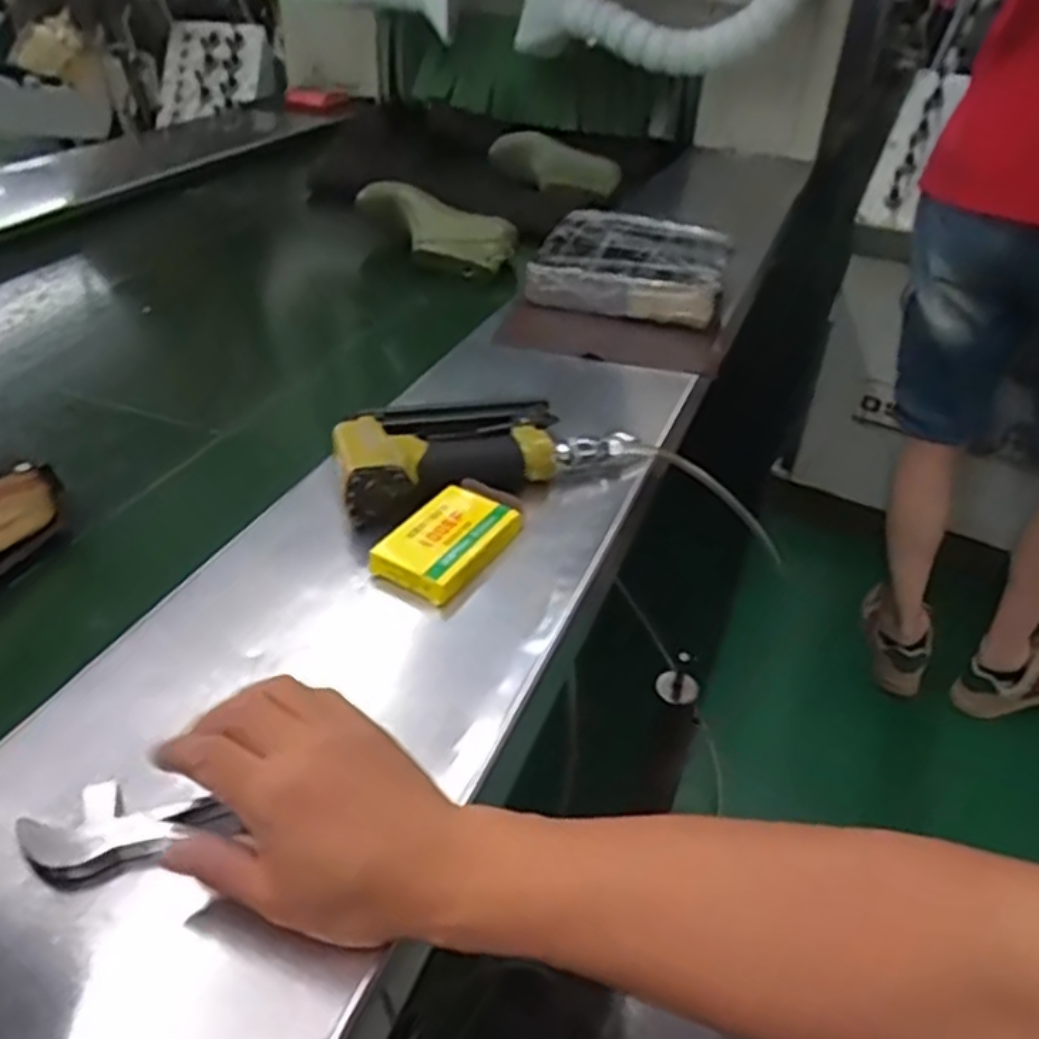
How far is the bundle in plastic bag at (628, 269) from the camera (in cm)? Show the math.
Edges: (529, 261), (722, 290)
True span ≈ 23.8 cm
Apparent span = √((722 - 529)² + (290 - 261)²) = 195 px
Focal length ≈ 870 px
Distance = focal length × true span / apparent span = 870 × 23.8 / 195 = 106.2 cm
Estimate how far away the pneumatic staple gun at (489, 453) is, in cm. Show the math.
Edges: (345, 509), (634, 436)
True span ≈ 24.7 cm
Apparent span = √((634 - 345)² + (509 - 436)²) = 298 px
Distance = focal length × true span / apparent span = 870 × 24.7 / 298 = 72.1 cm
